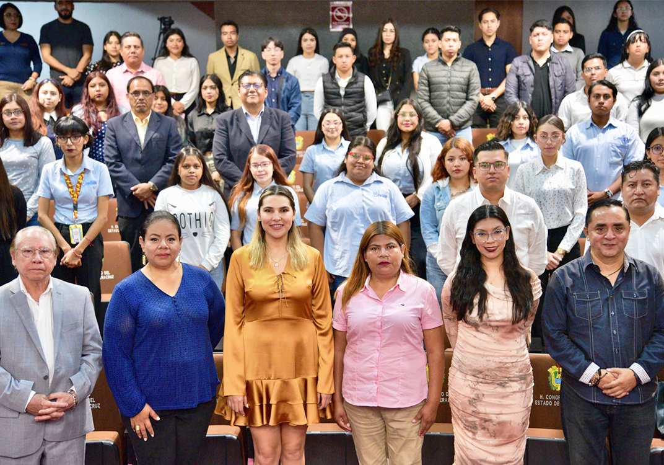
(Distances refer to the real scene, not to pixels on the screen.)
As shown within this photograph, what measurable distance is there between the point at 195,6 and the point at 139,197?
4.32 meters

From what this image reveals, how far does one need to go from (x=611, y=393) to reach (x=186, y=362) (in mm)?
1571

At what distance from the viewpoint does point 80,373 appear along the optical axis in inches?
99.2

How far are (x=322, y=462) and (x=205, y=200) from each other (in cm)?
156

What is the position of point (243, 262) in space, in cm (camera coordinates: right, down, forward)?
(-35, 12, 260)

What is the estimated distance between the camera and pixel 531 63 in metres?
5.81

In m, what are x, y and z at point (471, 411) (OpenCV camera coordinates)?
(0.53, 0.68, 2.52)

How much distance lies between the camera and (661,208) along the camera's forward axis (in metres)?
3.23

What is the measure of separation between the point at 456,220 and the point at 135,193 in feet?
6.56

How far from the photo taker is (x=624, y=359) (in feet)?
8.23

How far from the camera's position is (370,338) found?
8.44ft

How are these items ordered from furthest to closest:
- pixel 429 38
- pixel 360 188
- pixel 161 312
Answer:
pixel 429 38, pixel 360 188, pixel 161 312

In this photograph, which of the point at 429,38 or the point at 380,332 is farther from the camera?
the point at 429,38

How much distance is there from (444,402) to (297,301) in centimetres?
100

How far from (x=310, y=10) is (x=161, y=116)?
3.92 metres

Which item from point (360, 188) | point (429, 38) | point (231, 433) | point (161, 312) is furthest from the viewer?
point (429, 38)

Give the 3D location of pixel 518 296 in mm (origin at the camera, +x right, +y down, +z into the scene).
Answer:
(696, 239, 2492)

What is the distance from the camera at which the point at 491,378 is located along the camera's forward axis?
8.20 feet

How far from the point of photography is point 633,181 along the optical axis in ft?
10.4

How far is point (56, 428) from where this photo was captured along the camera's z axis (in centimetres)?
247

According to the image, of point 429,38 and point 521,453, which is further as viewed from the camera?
point 429,38

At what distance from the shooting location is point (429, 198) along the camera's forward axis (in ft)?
12.3
